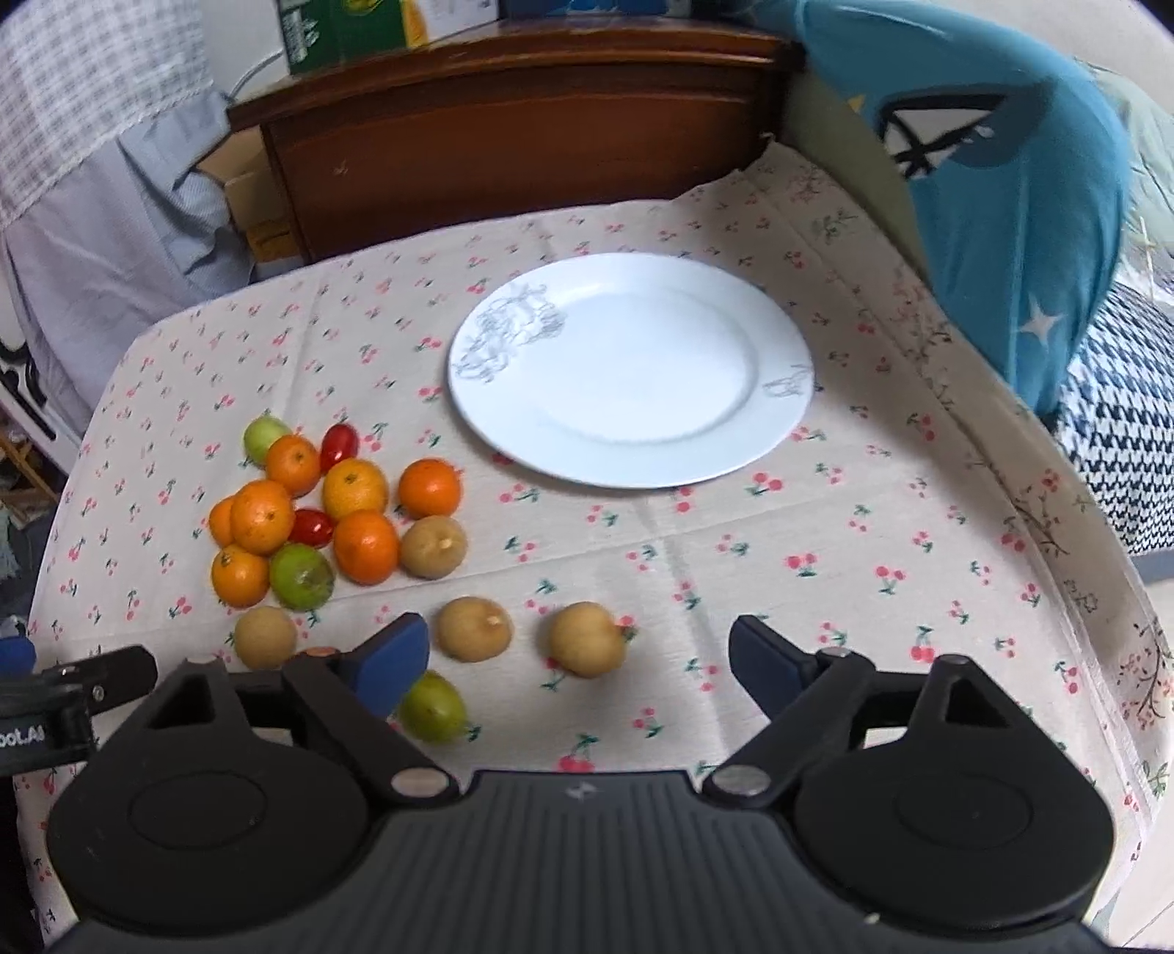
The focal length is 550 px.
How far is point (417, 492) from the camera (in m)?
0.240
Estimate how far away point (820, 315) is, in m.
0.323
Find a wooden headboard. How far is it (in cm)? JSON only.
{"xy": [495, 120], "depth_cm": 37.5}
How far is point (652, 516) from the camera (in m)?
0.249
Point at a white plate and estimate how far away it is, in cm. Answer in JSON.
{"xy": [621, 369], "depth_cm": 30.5}
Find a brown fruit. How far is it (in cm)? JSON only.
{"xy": [434, 544], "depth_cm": 22.0}
